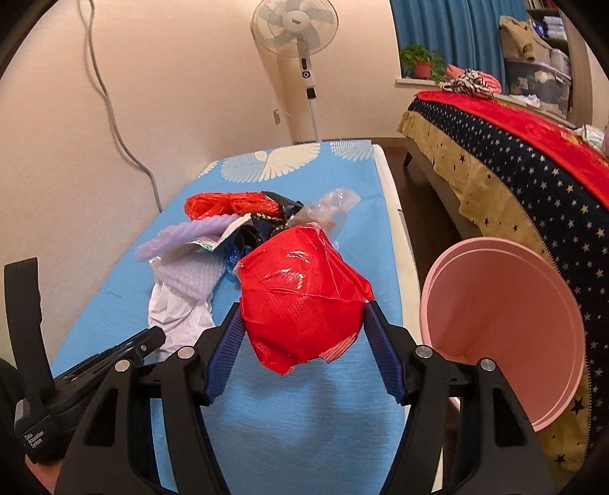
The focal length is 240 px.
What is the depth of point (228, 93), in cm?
68.7
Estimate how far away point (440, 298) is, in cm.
26.4
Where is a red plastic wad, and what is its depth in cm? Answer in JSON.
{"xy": [300, 297], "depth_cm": 10.8}
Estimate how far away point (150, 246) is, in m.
0.209
